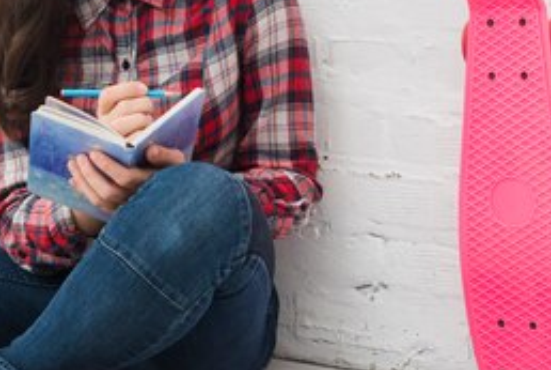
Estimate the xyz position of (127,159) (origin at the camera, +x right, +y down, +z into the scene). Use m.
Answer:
(-0.18, -0.03, 1.78)

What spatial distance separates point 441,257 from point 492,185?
234 mm

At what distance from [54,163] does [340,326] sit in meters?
0.66

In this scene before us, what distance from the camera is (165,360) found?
203 cm

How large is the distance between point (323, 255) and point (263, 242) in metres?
0.36

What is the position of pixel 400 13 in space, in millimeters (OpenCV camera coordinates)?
(180, -247, 2148)

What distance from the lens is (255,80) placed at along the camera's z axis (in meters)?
2.11

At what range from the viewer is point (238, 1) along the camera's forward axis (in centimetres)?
209

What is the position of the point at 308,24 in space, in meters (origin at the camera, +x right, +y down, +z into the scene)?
(0.05, -0.24, 2.22)

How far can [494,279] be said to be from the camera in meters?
2.00

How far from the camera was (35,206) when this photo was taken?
2.04 metres

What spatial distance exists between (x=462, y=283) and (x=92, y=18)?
0.65m

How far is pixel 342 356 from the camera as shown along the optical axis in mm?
2301

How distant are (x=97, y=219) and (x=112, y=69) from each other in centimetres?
28

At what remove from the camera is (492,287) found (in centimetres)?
201

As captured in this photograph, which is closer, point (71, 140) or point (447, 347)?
point (71, 140)

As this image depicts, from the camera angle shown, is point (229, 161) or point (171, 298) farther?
point (229, 161)

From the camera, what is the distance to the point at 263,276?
6.43ft

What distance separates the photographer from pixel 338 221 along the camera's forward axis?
2.26 metres

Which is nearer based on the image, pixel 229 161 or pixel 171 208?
pixel 171 208

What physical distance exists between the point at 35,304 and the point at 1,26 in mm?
403
